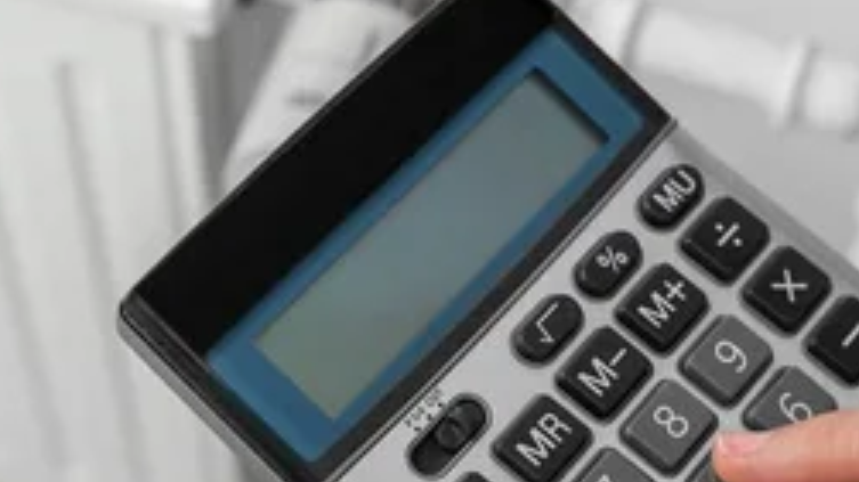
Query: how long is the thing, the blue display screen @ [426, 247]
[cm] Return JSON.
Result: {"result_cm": 7.8}
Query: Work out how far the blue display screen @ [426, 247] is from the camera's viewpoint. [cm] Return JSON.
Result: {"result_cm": 45.8}
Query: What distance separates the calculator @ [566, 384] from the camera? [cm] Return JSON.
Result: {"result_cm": 45.8}
